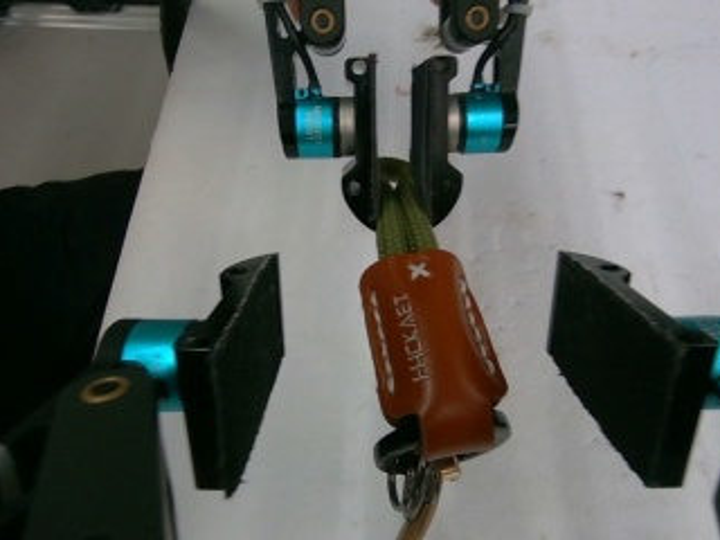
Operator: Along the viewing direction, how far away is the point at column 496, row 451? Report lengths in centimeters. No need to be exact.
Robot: ~19 cm.
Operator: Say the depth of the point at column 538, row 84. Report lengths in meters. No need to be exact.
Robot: ~0.29 m.
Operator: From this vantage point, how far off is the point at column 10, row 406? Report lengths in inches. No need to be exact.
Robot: ~13 in.
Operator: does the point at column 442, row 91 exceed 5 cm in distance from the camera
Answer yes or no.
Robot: Yes.
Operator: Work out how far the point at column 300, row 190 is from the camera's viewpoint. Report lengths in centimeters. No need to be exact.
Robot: ~26 cm.
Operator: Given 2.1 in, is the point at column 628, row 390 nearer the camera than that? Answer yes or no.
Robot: No.
